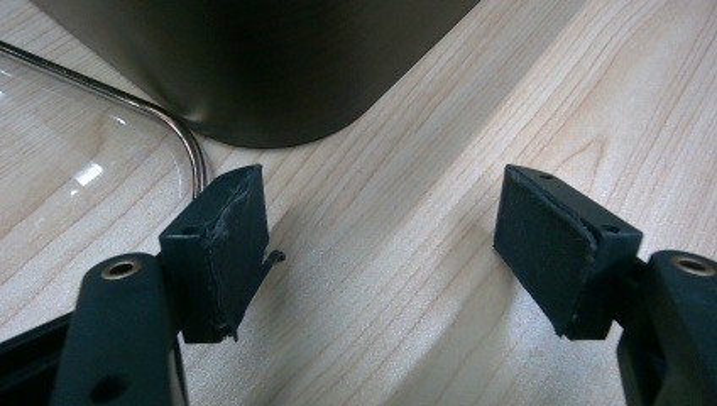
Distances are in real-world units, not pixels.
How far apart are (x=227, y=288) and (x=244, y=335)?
1.09 inches

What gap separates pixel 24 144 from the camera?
11.6 cm

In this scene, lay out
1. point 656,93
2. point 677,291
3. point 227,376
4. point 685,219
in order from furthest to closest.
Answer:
point 656,93, point 685,219, point 227,376, point 677,291

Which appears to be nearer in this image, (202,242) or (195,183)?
(202,242)

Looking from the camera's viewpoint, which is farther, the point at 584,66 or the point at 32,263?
the point at 584,66

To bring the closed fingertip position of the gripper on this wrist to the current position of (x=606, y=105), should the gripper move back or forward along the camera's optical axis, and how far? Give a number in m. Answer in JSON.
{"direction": "forward", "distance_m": 0.020}

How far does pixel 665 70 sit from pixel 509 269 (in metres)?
0.105

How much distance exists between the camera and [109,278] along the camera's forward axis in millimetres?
62

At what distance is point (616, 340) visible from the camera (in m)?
0.093

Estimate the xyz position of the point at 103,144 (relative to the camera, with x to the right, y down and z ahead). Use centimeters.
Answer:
(-8.1, -1.9, 11.6)

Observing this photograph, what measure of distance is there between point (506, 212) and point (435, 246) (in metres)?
0.024

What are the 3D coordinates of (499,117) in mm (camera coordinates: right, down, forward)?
(48, -29, 124)

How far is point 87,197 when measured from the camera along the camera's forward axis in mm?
108

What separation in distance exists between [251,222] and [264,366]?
0.036 metres

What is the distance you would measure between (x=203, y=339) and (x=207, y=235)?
0.070 ft

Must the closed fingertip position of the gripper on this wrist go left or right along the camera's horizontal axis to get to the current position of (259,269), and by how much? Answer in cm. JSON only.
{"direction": "left", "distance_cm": 3.0}

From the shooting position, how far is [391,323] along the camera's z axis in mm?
95

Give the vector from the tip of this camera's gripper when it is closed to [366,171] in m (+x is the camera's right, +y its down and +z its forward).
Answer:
(-0.002, -0.005, 0.006)

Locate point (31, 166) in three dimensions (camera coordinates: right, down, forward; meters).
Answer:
(-0.101, -0.011, 0.112)

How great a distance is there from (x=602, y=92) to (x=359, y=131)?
3.50 inches

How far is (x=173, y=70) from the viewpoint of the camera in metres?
0.092

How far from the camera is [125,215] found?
106 millimetres

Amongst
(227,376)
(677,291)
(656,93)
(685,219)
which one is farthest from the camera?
(656,93)

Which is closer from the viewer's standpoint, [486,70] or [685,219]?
[685,219]

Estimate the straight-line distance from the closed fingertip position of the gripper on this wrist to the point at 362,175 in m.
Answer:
0.008

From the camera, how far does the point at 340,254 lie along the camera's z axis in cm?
10.2

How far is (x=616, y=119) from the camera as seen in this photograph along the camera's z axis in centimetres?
12.5
